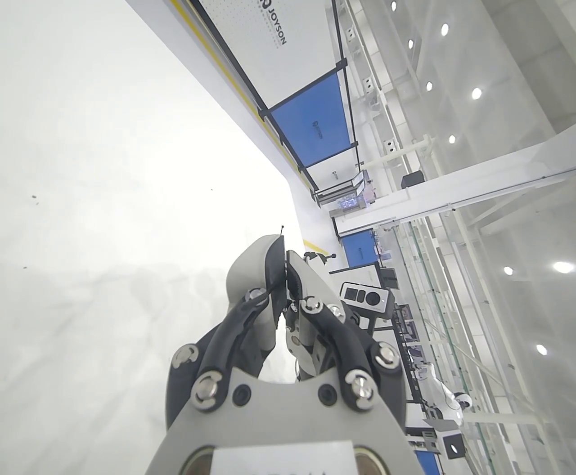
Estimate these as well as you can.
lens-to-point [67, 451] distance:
0.4 feet
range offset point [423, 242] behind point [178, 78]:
12.9 feet
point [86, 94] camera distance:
0.6 feet
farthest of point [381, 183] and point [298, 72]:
Point [381, 183]
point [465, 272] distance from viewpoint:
12.4 feet
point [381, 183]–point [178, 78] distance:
14.6 feet
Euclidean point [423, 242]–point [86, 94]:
16.8 feet
